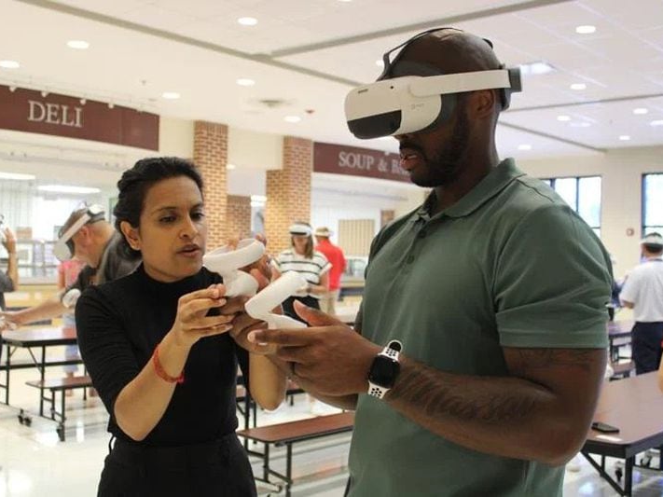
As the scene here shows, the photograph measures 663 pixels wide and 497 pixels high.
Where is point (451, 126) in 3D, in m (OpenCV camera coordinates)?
(0.19, -0.19, 1.14)

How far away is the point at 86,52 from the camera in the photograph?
7.79 metres

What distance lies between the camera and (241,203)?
18935 millimetres

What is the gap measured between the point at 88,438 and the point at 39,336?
105cm

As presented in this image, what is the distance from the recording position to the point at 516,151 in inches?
620

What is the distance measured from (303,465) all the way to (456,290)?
14.9ft

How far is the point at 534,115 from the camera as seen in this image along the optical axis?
1142cm

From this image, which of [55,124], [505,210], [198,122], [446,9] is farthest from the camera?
[198,122]

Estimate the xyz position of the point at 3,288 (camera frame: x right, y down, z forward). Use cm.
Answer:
(-245, 30, 545)

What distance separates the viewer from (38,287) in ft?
36.6

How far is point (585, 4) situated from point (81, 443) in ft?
17.9

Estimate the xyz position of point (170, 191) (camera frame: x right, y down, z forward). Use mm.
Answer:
(-391, -138, 1773)

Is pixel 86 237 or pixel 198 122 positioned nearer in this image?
pixel 86 237

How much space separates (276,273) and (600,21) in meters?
5.96

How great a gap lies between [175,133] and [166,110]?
0.64 meters

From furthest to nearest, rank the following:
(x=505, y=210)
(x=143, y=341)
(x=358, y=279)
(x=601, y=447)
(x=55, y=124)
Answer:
(x=358, y=279), (x=55, y=124), (x=601, y=447), (x=143, y=341), (x=505, y=210)

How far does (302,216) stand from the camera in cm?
1340

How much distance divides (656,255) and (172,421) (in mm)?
6520

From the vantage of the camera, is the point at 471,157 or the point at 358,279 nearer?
the point at 471,157

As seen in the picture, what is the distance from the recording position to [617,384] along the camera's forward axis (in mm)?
4726

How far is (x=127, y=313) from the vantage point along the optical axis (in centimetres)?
175

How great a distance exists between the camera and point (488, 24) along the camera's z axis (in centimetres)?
676

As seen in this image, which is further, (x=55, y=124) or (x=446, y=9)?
(x=55, y=124)
